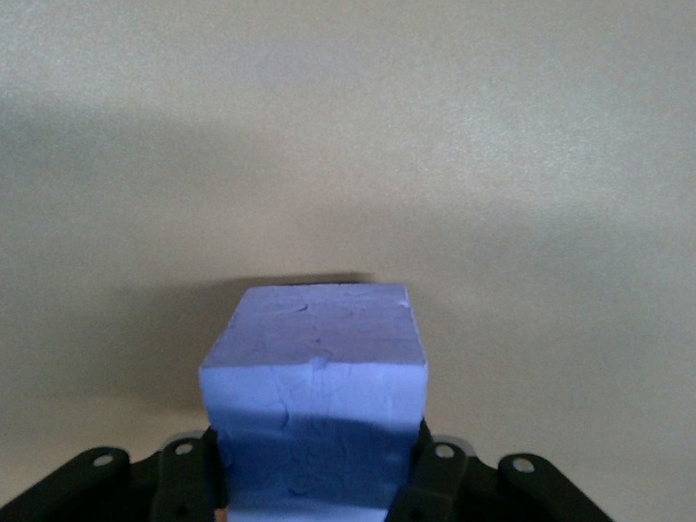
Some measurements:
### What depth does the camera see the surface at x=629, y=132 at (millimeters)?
It's roughly 175 mm from the lens.

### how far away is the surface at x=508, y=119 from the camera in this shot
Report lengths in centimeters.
16.8 cm.

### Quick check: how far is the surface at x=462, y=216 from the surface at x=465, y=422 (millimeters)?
Close to 101 mm.

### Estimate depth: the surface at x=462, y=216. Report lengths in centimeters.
Estimated at 17.6 cm.

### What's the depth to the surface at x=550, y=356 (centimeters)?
20.0 cm, roughly.

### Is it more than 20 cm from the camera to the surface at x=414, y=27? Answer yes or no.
no

